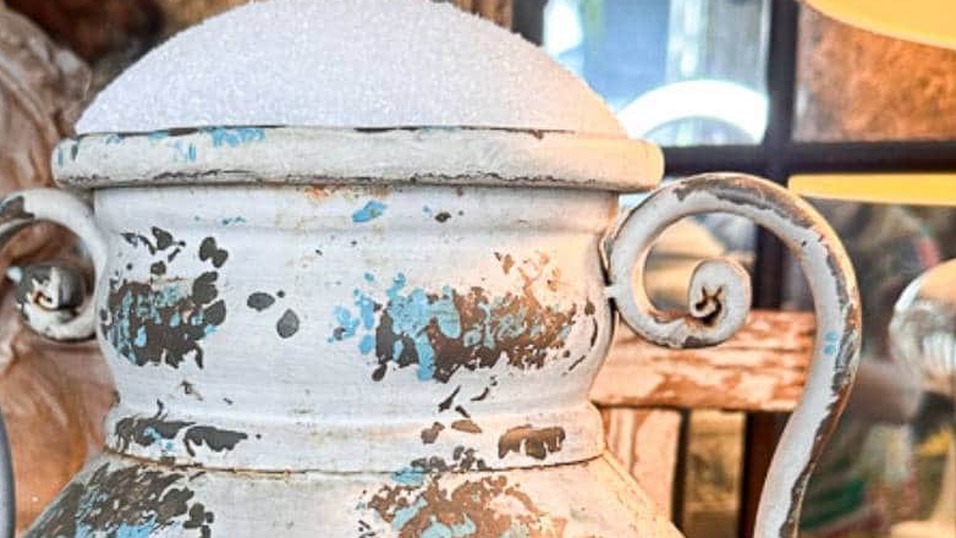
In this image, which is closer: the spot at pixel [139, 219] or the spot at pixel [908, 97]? Closer: the spot at pixel [139, 219]
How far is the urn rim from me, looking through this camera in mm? The urn rim sits about 712 mm away.
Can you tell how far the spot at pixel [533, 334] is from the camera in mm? It's roughly 748 mm from the lens.
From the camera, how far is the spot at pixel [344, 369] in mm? About 735 mm.
